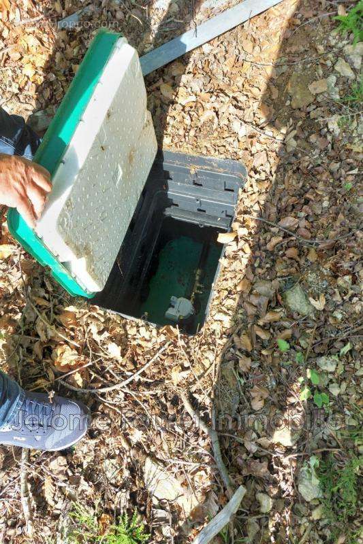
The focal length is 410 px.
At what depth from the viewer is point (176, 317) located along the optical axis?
285cm

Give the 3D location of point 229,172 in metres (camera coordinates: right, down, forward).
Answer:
(0.28, -0.58, 2.40)

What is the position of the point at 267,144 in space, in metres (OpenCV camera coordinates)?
(0.48, -0.71, 2.29)

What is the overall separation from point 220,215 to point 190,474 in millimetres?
1574

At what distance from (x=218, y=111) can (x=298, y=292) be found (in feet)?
3.81

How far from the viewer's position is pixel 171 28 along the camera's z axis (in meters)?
2.51

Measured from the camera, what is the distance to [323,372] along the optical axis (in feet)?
6.36

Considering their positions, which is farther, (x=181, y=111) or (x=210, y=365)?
(x=181, y=111)

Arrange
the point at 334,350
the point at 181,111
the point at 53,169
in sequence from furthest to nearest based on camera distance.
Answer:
the point at 181,111 > the point at 334,350 > the point at 53,169

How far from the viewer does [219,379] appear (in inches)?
80.7

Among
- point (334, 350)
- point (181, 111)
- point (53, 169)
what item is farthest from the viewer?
point (181, 111)

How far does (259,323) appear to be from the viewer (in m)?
2.05

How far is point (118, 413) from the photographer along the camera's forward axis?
6.73 ft

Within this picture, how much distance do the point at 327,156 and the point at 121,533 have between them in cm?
212

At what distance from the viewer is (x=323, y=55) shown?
7.50 feet

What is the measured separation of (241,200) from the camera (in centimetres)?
231

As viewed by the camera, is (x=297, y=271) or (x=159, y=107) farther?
(x=159, y=107)

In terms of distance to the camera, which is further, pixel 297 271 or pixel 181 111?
pixel 181 111

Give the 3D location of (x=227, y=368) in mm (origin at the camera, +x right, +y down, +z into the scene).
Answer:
(228, 481, 2053)

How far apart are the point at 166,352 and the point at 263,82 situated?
5.32 ft

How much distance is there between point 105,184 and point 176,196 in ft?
3.59

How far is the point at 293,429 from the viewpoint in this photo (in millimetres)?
1895

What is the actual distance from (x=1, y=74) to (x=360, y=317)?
2499 mm
